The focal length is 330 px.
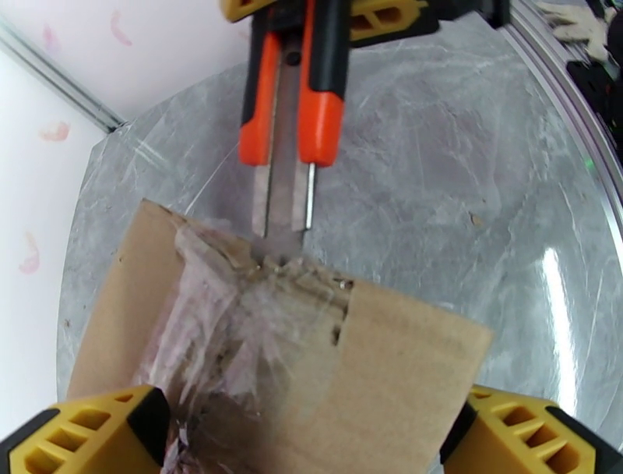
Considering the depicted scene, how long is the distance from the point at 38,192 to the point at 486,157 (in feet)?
2.014

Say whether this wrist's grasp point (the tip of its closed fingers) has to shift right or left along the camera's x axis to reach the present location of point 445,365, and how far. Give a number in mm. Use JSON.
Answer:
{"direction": "right", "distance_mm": 29}

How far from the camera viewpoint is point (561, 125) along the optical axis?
0.709 feet

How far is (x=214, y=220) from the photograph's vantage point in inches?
12.67

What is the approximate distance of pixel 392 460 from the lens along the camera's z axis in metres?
0.062

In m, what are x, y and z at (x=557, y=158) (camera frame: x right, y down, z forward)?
(0.223, -0.075, 0.211)

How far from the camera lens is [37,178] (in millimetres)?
392

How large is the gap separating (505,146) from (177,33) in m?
0.484

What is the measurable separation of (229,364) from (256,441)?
2.3cm

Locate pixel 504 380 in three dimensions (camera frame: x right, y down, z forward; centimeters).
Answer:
(14.0, 9.6, 18.1)

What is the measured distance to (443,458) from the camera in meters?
0.079

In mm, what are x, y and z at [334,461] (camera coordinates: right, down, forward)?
(7, 53, 67)

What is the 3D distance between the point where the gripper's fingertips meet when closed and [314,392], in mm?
21

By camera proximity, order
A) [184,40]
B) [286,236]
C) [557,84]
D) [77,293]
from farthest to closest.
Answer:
[184,40] > [77,293] > [557,84] > [286,236]

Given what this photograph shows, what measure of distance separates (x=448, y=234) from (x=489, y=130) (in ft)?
0.363

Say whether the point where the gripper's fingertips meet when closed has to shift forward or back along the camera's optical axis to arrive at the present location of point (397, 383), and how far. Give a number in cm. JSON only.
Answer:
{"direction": "back", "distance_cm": 2.3}

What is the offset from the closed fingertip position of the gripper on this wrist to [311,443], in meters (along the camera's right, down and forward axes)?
(-0.001, 0.001, -0.020)

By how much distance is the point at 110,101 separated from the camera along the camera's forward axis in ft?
1.654

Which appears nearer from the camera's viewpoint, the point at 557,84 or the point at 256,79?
the point at 256,79

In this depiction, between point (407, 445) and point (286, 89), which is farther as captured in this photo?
point (286, 89)

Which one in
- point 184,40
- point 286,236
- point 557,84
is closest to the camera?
point 286,236

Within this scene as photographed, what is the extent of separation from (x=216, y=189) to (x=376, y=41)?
0.262 metres

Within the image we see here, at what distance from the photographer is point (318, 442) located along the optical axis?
6.9 centimetres

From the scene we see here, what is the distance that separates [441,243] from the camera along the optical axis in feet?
0.762

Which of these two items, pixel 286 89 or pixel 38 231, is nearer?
pixel 286 89

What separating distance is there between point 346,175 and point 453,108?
0.126 m

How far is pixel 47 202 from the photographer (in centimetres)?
41.1
